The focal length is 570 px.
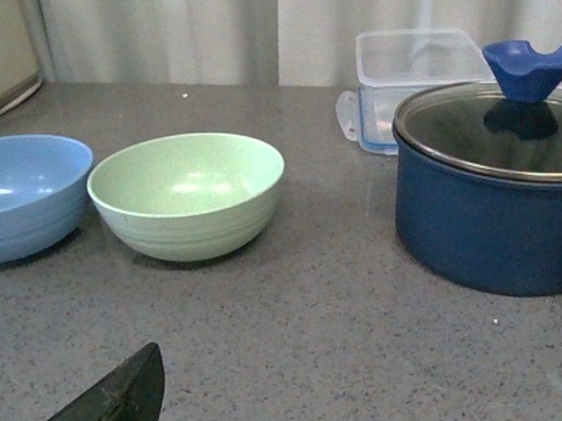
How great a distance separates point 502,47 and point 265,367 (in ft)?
0.83

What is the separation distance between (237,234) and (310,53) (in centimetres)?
42.9

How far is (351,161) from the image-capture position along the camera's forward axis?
0.55 meters

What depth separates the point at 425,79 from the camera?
727 mm

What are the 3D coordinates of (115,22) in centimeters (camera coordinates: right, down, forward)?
(-21.4, -24.6, 77.9)

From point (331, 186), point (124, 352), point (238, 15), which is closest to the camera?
point (124, 352)

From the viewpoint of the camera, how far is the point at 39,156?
19.10 inches

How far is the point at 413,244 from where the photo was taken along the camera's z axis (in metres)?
0.39

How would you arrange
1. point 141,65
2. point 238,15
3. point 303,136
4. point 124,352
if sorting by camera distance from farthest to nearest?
point 141,65, point 238,15, point 303,136, point 124,352

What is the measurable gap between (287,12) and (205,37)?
0.11 m

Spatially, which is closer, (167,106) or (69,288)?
(69,288)

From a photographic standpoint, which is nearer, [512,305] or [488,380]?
[488,380]

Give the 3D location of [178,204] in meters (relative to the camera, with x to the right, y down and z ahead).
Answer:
(-0.080, -0.005, 0.463)

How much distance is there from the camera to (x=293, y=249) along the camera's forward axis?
0.42m

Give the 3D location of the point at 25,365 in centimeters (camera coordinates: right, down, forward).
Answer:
(-14.2, 8.7, 33.0)

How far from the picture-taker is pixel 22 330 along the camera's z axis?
359 millimetres

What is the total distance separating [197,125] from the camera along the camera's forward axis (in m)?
0.65

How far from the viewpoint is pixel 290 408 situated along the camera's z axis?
28.6 centimetres

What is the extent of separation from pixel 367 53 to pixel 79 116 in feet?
1.17

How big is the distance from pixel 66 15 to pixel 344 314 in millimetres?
605

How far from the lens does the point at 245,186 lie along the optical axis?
0.46 meters

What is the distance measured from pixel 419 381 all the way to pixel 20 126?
1.827ft

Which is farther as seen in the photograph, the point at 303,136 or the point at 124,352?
the point at 303,136
